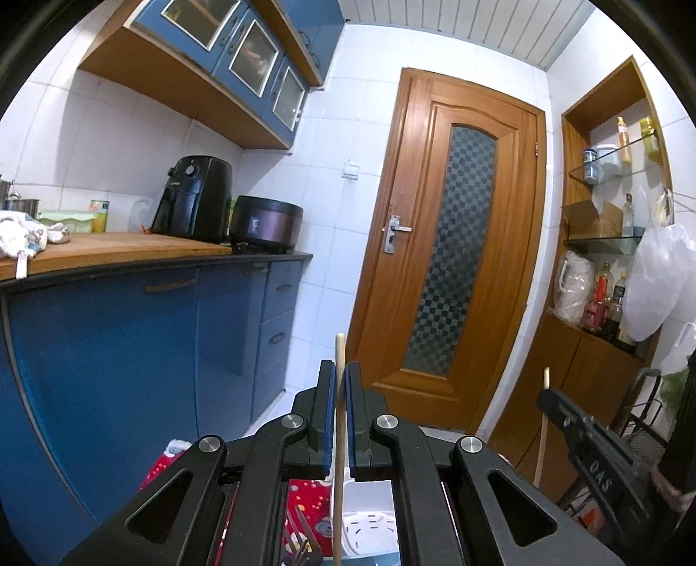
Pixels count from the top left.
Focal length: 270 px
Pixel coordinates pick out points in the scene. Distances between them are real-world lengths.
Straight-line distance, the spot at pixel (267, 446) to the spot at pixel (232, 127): 130.8 cm.
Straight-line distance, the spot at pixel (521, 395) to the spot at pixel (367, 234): 109.1 cm.
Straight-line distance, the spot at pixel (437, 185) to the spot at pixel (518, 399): 110.7 cm.
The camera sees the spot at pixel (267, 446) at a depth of 6.6 cm.
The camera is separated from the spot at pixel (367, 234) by 126.8 cm.
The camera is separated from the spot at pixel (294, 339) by 142.1 cm.
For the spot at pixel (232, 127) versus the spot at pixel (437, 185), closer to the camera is the spot at pixel (232, 127).
